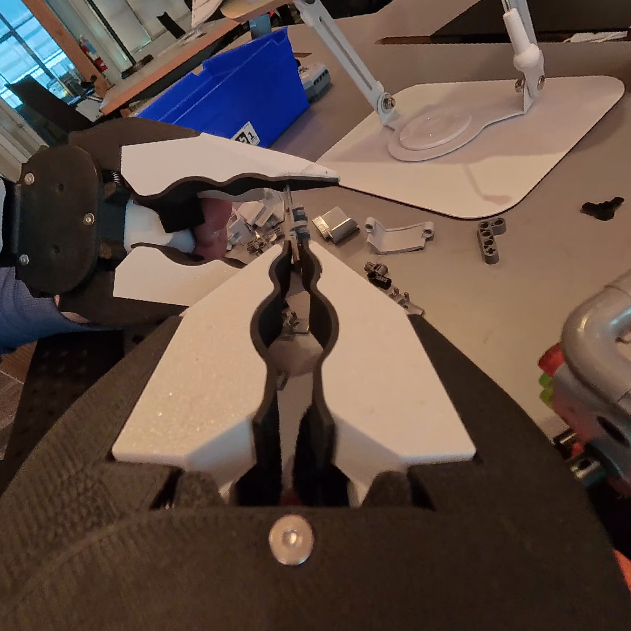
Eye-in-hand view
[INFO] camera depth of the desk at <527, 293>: 206 mm
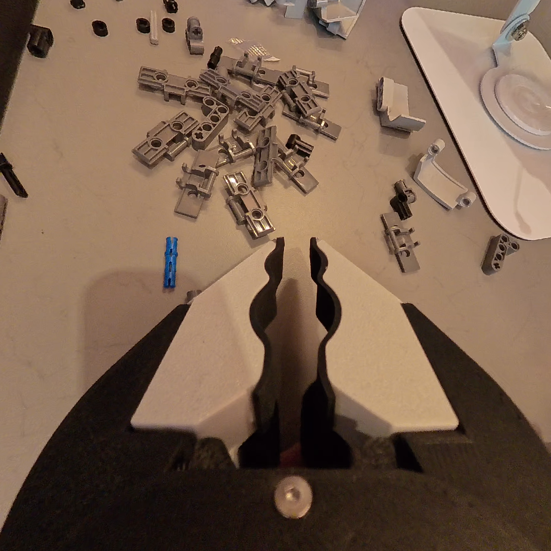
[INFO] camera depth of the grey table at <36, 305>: 139 mm
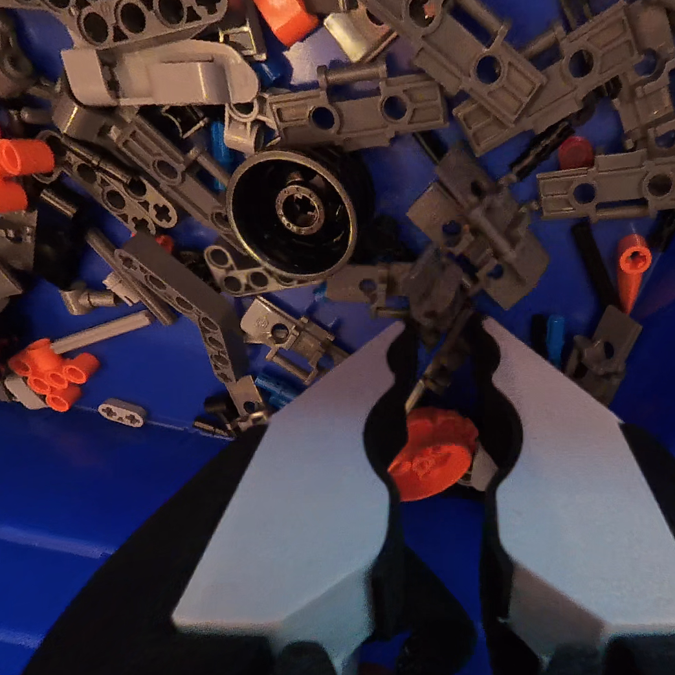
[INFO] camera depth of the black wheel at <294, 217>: 134 mm
